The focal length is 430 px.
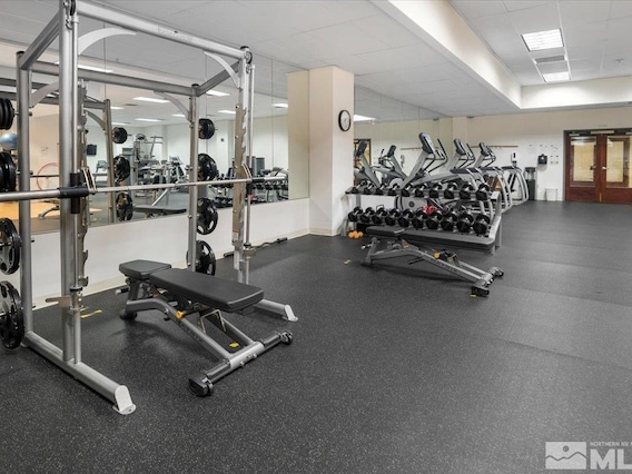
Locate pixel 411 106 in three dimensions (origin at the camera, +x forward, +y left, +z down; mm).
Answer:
(9543, -2107, -2903)

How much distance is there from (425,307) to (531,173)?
9.67 m

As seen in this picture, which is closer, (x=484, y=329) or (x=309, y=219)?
(x=484, y=329)

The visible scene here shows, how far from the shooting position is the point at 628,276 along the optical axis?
3.92 metres

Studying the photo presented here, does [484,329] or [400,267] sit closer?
[484,329]

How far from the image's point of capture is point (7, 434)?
63.2 inches

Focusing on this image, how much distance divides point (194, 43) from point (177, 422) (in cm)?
186

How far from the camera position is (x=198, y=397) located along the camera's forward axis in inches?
74.3

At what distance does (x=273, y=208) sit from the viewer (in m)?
5.58

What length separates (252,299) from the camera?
214 centimetres

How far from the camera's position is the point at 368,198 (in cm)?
739

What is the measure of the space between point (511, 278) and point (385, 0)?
101 inches

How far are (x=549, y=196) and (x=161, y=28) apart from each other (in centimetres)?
1128

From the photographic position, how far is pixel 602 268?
13.8ft

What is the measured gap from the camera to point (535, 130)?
439 inches

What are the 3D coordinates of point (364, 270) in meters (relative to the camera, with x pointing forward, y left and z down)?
(4.19, -0.47, 0.33)

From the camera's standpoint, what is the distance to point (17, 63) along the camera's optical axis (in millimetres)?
2224

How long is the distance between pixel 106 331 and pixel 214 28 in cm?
298

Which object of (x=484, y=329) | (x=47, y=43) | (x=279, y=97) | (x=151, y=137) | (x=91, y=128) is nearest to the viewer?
(x=47, y=43)

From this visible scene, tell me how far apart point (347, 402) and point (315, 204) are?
14.7 ft

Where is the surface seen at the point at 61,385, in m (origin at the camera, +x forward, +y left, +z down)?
(1.98, 1.20, 0.70)

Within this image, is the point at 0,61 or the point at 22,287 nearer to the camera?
the point at 22,287

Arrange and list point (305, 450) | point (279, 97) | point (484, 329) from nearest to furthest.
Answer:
point (305, 450) → point (484, 329) → point (279, 97)
